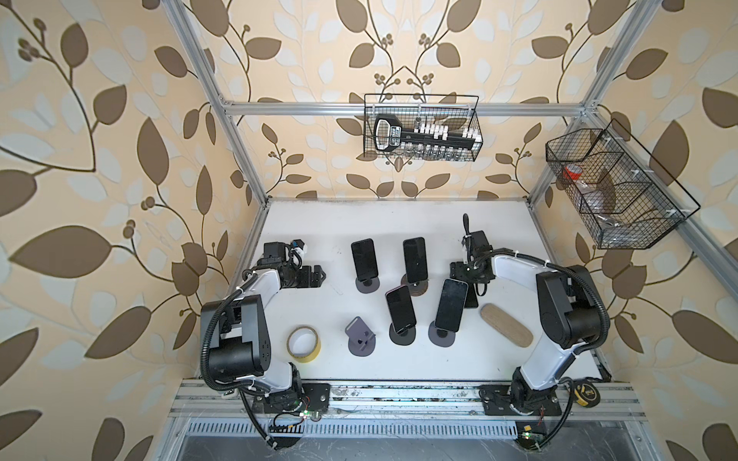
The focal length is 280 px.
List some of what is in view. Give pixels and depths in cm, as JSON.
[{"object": "black smartphone", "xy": [452, 300], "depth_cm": 80.9}, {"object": "black smartphone", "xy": [364, 250], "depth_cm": 87.5}, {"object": "black smartphone", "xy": [401, 305], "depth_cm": 76.8}, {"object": "clear bottle red cap", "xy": [592, 195], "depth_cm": 71.3}, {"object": "wooden base phone stand", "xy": [416, 289], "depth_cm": 96.4}, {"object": "black smartphone", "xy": [414, 248], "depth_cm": 88.2}]
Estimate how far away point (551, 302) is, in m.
0.497
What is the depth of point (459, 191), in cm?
123.0
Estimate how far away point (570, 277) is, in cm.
54.4
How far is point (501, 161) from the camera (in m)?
1.107
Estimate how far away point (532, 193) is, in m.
1.221
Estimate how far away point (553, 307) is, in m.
0.493
